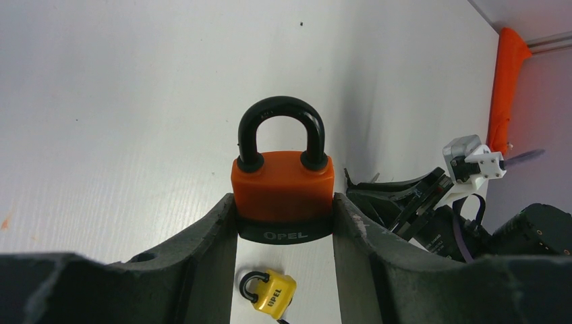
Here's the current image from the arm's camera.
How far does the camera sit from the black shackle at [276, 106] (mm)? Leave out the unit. 104
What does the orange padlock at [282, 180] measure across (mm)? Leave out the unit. 43
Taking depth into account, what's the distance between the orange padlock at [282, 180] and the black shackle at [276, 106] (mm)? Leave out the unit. 32
